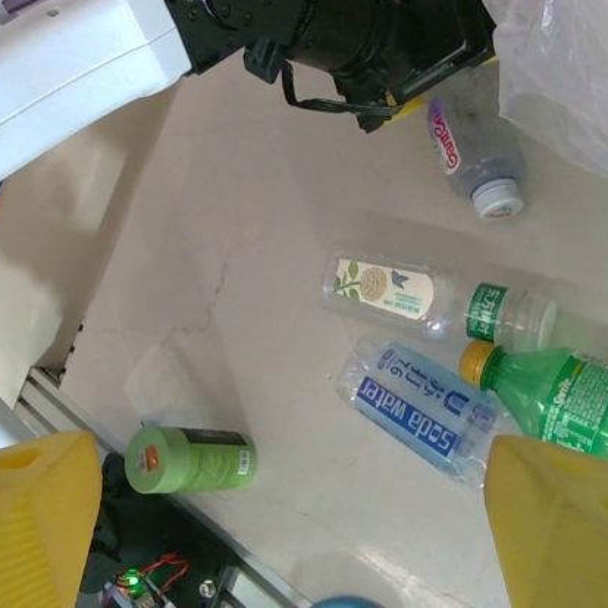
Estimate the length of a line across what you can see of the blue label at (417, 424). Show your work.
Real size ≈ 7.4 cm
Endpoints: (360, 387), (453, 448)
Size in pixels = sqrt((453 - 360)^2 + (448 - 387)^2) = 111 px
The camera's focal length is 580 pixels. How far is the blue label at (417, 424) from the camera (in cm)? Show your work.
Depth = focal length * real size / size in pixels = 580 * 7.4 / 111 = 38.7 cm
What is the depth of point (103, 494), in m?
0.529
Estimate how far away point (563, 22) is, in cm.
15.7
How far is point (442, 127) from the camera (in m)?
0.435
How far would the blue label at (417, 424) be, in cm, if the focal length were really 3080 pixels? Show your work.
Depth = focal length * real size / size in pixels = 3080 * 7.4 / 111 = 205.3 cm
